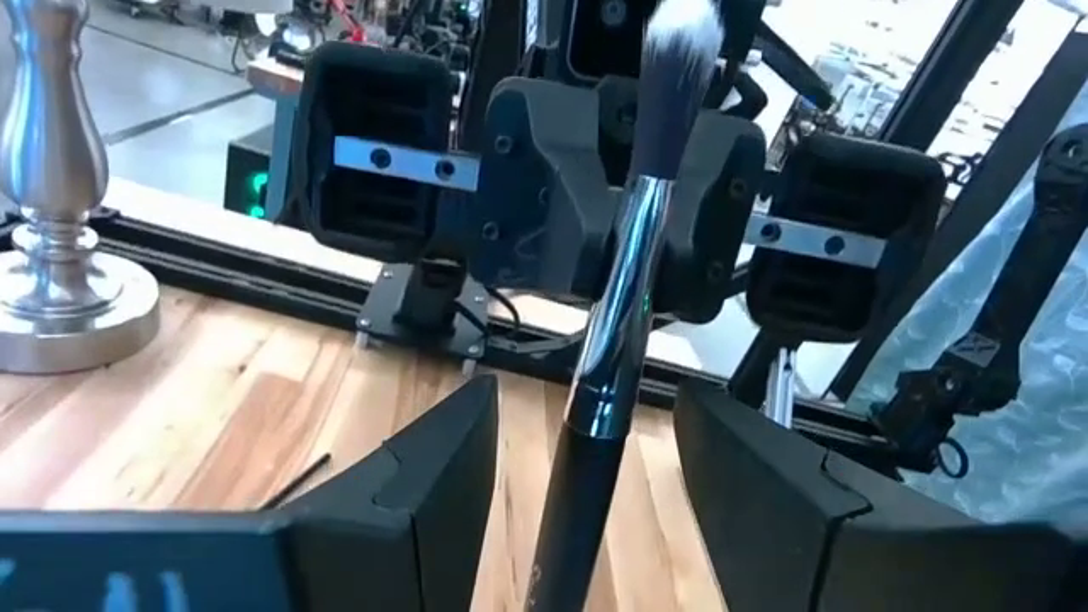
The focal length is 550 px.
**Tell me the actual length of the silver ferrule seen at (602, 400).**
about 1.8 inches

**Estimate the distance from the camera to the silver ferrule seen at (602, 400).**
about 3.9 inches

**How far away does the thin dark brush seen at (685, 75) sit from the point where this was shot?**
about 3.3 inches

